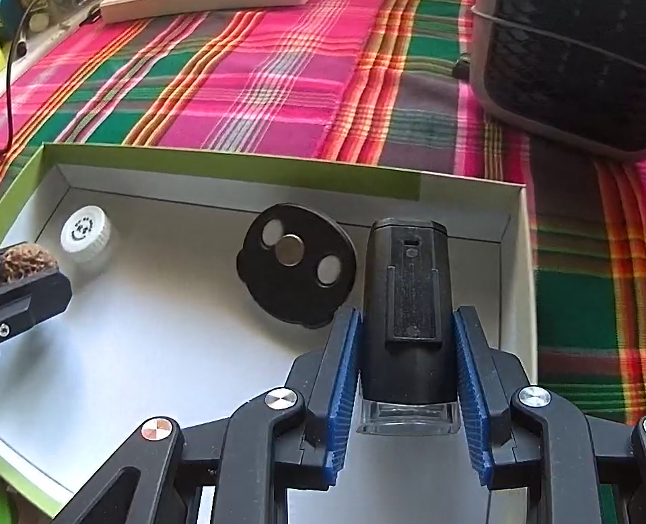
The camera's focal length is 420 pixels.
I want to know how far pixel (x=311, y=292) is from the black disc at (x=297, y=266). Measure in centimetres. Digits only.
1.0

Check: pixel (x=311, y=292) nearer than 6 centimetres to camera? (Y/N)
N

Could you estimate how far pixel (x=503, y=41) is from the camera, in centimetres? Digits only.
15.6

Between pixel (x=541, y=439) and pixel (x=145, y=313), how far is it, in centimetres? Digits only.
15.0

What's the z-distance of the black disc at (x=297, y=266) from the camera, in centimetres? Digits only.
14.3

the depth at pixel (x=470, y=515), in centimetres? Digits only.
10.7

